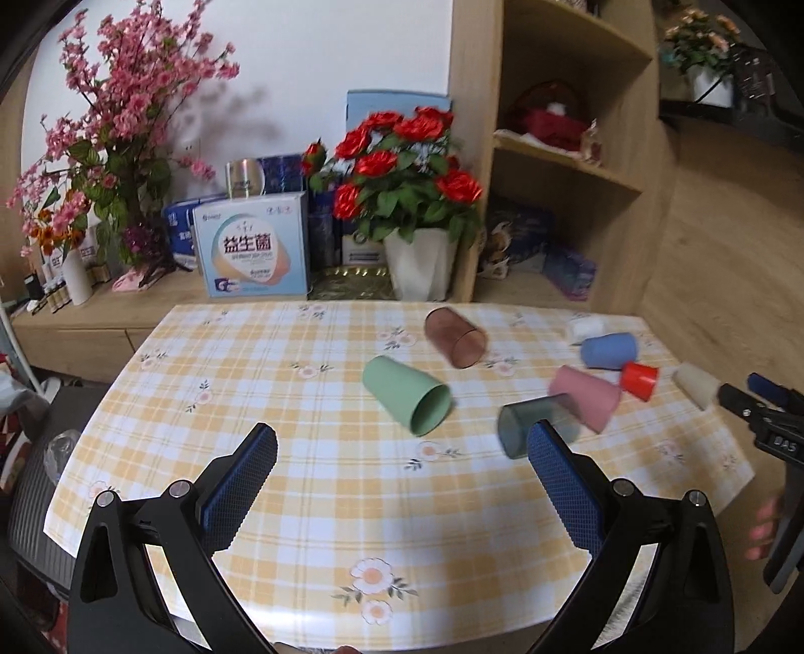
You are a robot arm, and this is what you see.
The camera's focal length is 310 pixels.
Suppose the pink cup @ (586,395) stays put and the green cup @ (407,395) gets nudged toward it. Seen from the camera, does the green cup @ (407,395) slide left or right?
right
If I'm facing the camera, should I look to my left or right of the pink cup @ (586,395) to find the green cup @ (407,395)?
right
